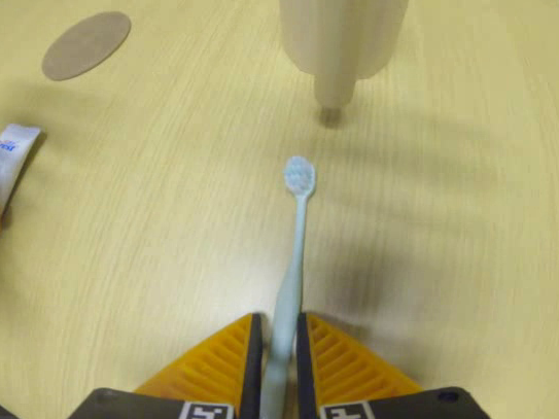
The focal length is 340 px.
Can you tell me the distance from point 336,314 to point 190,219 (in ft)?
0.290

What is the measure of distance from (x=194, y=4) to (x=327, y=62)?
7.34 inches

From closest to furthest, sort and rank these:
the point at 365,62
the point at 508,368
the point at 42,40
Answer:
the point at 508,368 < the point at 365,62 < the point at 42,40

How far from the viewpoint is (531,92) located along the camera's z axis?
0.577 ft

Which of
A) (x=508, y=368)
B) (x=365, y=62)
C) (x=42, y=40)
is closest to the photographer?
(x=508, y=368)

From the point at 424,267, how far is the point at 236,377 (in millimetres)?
104

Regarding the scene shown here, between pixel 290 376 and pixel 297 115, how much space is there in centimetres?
15.5

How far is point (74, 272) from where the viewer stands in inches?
6.18

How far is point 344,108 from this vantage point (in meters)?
0.179

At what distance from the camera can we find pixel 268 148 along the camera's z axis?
17.4cm

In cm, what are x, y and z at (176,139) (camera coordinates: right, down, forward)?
(-6.0, -4.5, 18.0)

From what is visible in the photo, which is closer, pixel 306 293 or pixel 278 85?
pixel 306 293

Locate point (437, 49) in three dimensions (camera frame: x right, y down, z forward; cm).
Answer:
(11.5, -12.6, 19.1)

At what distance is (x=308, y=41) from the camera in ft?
0.535

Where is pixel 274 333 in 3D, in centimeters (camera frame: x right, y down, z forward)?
(-0.2, 6.4, 14.0)

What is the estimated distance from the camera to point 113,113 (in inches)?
7.46

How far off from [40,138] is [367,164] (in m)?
0.223

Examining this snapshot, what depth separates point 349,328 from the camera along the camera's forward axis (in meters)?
0.142

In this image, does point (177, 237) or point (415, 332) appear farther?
point (177, 237)

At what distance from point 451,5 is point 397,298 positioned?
0.901 feet

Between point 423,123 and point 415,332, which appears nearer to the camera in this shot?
point 415,332

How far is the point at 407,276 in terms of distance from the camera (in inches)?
5.81

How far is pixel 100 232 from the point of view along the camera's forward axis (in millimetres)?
164
